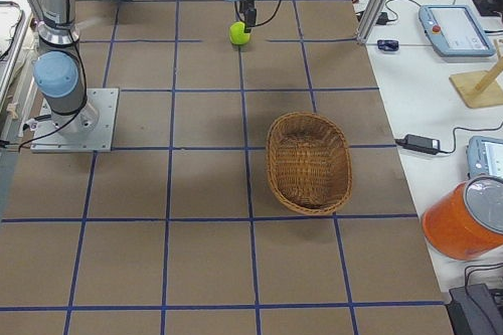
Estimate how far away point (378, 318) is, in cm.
92.9
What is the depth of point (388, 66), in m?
1.450
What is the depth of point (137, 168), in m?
1.149
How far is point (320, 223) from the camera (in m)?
1.052
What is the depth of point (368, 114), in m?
1.239
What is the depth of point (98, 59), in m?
1.373
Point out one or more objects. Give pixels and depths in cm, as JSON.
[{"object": "wooden stand", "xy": [481, 89], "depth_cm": 136.5}, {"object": "wicker basket", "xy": [309, 162], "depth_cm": 112.8}, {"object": "black power adapter", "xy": [426, 145], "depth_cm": 125.3}, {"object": "black laptop stand", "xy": [490, 327], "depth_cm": 90.2}, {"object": "orange bucket with grey lid", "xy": [472, 217], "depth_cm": 92.5}, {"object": "small blue device", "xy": [384, 44], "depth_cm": 149.2}]
